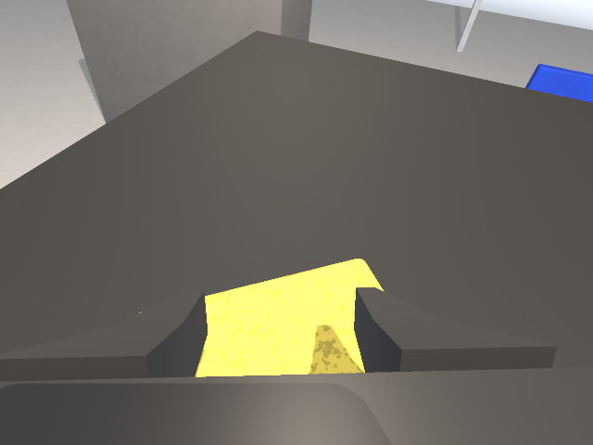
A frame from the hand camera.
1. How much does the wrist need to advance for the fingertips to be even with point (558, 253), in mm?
approx. 117 mm
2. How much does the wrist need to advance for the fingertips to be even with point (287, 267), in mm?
approx. 92 mm
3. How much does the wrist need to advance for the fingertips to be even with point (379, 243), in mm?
approx. 115 mm
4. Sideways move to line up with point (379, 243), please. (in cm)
6.4 cm to the right
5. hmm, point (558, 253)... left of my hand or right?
right
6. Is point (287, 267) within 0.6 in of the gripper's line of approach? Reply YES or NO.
NO
